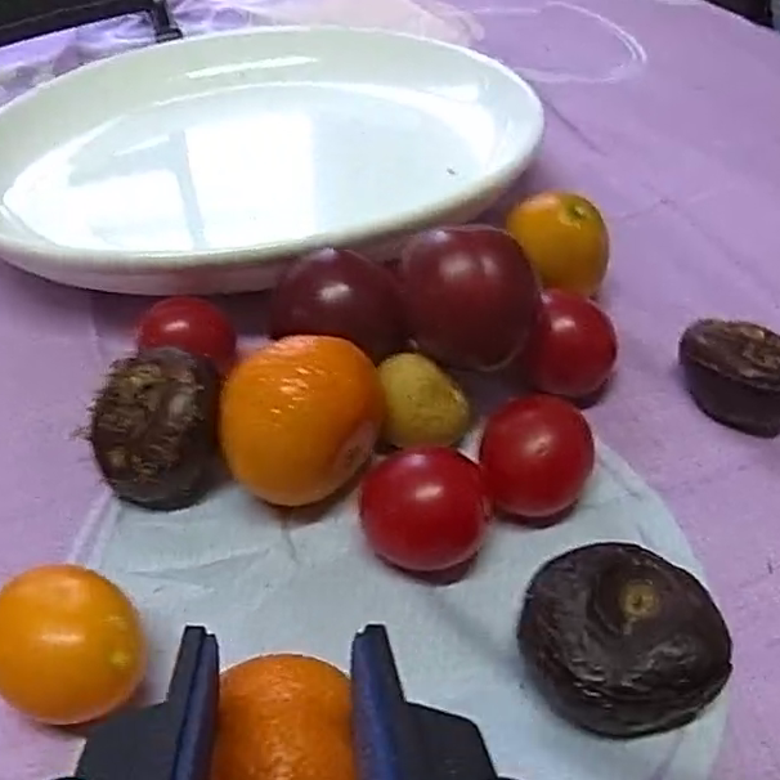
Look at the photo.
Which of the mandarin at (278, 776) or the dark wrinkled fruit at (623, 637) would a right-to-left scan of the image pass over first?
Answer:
The dark wrinkled fruit
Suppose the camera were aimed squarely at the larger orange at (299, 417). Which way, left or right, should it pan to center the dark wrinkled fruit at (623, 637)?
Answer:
Right
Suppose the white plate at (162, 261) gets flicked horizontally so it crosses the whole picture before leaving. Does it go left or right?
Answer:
Right
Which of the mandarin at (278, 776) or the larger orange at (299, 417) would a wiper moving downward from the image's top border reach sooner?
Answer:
The larger orange
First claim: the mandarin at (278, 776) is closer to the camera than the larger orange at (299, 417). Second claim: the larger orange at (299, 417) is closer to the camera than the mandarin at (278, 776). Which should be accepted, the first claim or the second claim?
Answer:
The first claim
